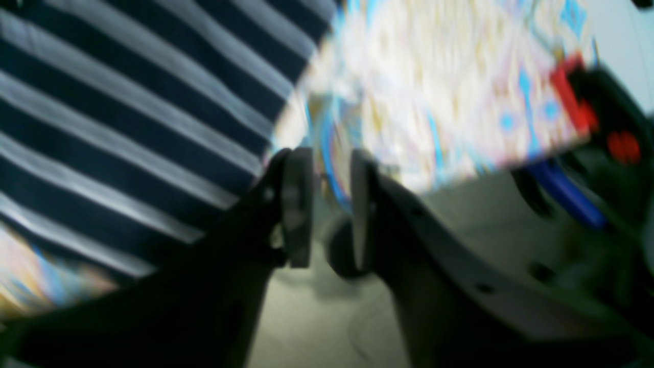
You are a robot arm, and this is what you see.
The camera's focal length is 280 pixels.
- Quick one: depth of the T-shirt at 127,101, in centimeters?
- ~15.4 cm
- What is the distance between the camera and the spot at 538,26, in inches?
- ~8.4 in
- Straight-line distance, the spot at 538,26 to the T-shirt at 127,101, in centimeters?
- ~28.9 cm
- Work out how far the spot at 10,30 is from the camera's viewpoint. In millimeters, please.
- ~140 mm
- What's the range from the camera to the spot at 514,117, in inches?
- ~8.4 in
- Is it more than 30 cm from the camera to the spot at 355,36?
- no
